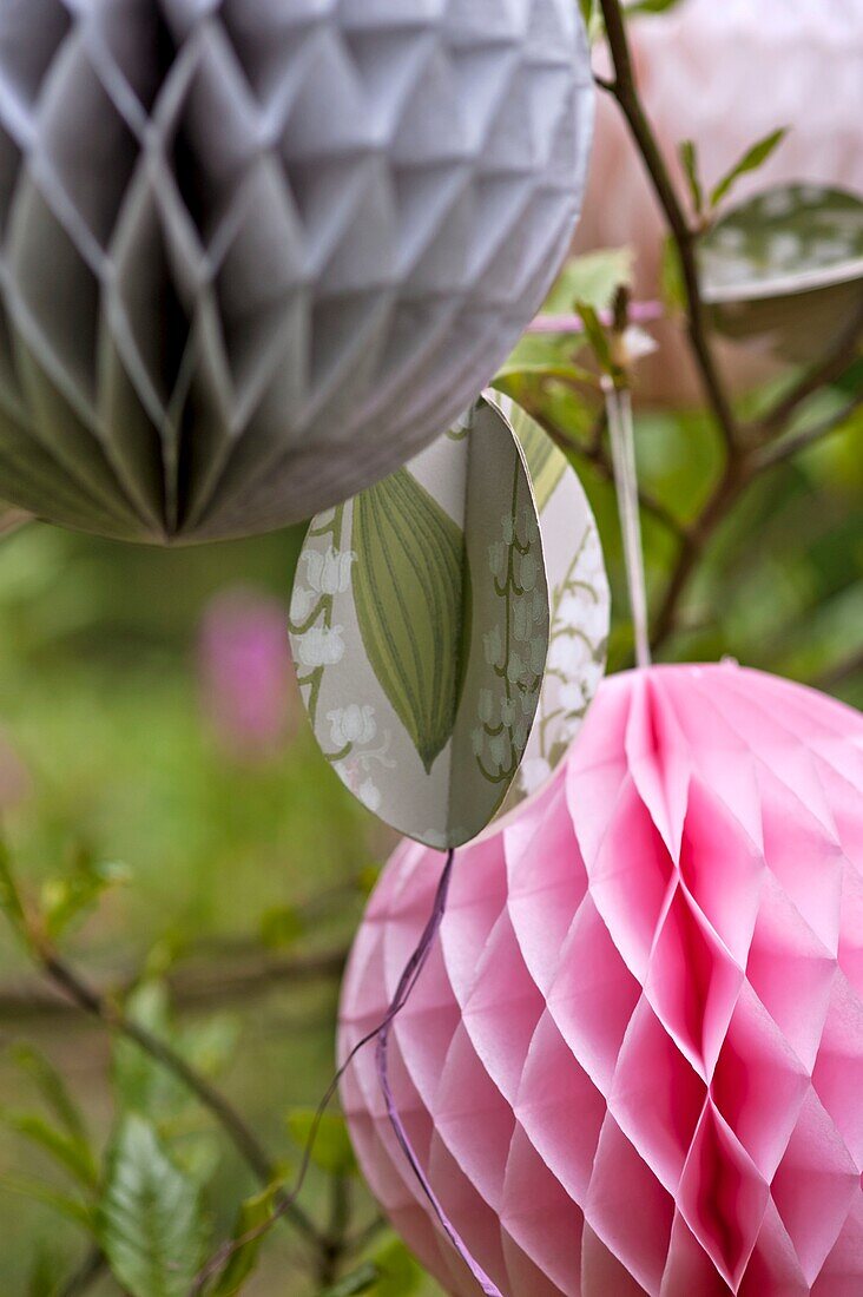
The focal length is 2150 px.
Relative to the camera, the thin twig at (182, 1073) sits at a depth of four hundred ninety-four millimetres.
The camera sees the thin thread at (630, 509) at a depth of three hundred seventy-nine millimetres.
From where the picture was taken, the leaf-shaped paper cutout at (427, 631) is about three hundred seventeen millimetres away.
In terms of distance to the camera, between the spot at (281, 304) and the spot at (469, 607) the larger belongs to the spot at (469, 607).
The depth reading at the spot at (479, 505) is three hundred fourteen millimetres.
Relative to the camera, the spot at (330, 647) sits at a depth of three hundred seventeen millimetres.
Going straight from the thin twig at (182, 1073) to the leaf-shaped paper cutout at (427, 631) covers two hundred eleven millimetres.
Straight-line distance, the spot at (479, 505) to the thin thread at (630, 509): seventy millimetres.
